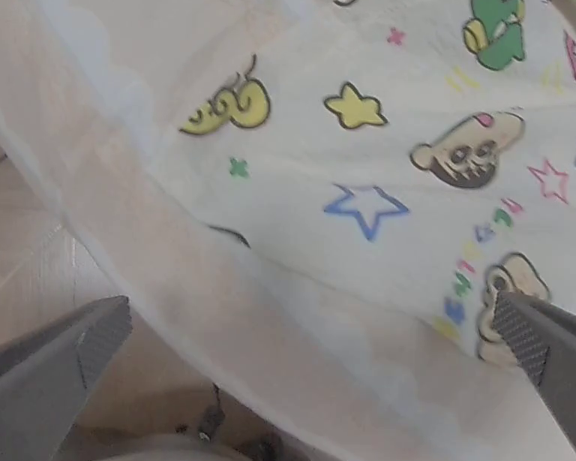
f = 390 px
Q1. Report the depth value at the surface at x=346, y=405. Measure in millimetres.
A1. approx. 158 mm

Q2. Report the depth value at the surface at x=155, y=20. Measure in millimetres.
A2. approx. 124 mm

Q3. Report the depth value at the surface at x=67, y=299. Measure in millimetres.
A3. approx. 498 mm

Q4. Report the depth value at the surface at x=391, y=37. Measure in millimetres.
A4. approx. 138 mm

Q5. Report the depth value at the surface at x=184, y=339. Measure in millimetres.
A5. approx. 189 mm

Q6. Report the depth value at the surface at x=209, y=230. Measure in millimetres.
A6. approx. 137 mm

